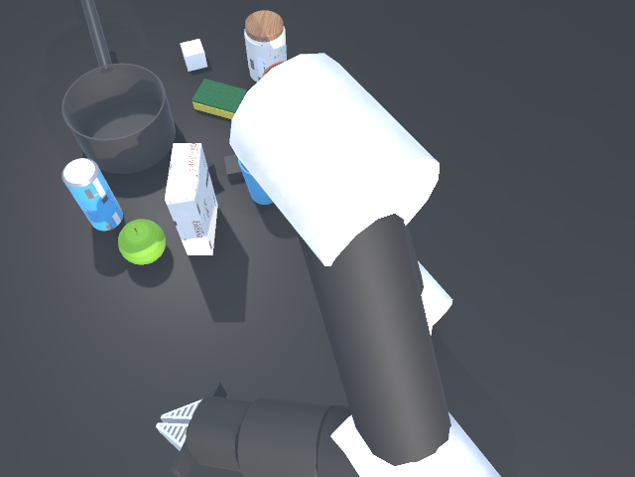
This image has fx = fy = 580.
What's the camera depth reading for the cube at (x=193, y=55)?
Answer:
1.101 m
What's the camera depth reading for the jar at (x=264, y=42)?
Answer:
1.024 m
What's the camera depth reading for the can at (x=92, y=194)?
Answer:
0.865 m
